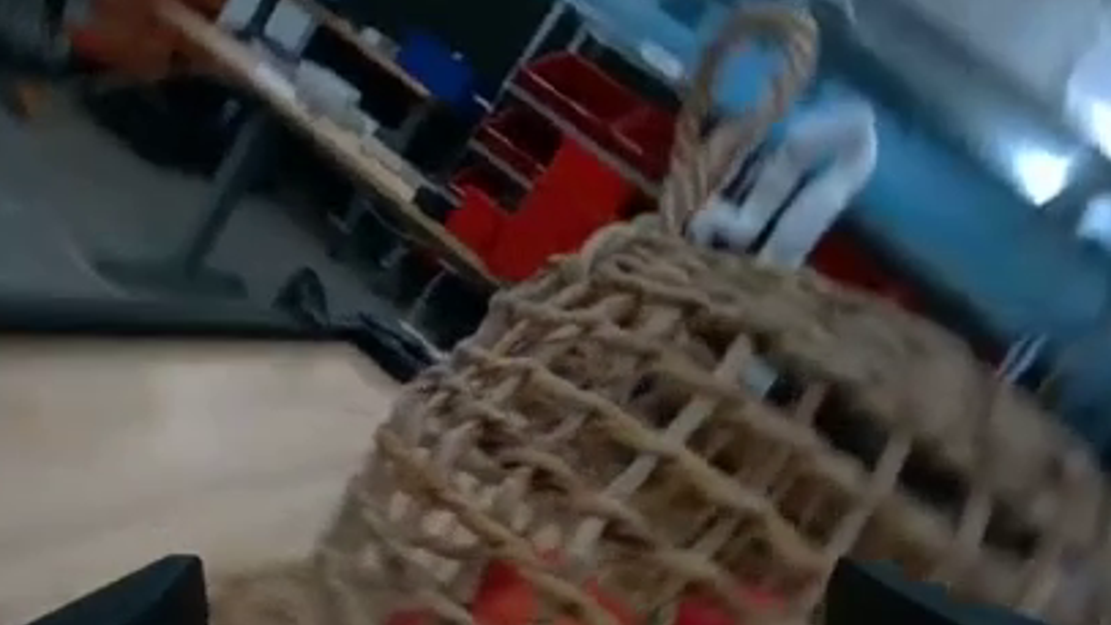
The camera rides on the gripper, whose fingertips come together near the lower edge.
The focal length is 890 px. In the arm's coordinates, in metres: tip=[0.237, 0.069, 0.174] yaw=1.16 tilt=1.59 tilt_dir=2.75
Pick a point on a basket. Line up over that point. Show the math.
Basket: at (664, 577)
Going straight down, the gripper lands: below the image
Offset right in the image ≈ 0.056 m
Offset up in the image ≈ 0.088 m
Image right, in the arm's axes = (cos(yaw), sin(yaw)) = (cos(1.16), sin(1.16)) = (0.399, 0.917)
Image up, in the arm's axes = (-sin(yaw), cos(yaw)) = (-0.917, 0.399)
Move = offset right · image right + offset up · image up = 0.056 · (0.399, 0.917) + 0.088 · (-0.917, 0.399) = (-0.058, 0.086) m
Goal = tip + move = (0.237, 0.069) + (-0.058, 0.086) = (0.179, 0.155) m
Distance to move = √((-0.058)² + 0.086²) = 0.104 m
Lined up before moving (within 0.02 m)? 0.104 ≥ 0.02, so no
